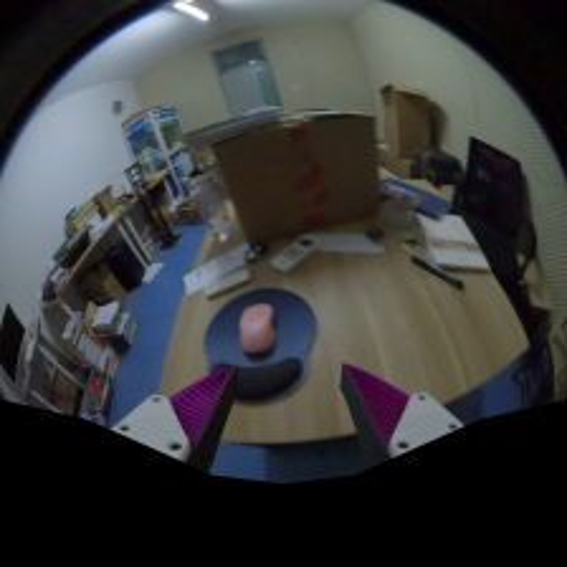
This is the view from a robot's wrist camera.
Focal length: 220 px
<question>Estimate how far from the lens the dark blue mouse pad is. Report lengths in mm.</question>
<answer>423 millimeters</answer>
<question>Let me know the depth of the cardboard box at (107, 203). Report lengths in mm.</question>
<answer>1745 millimeters</answer>
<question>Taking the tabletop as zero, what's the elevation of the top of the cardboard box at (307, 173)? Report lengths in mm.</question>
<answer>305 millimeters</answer>
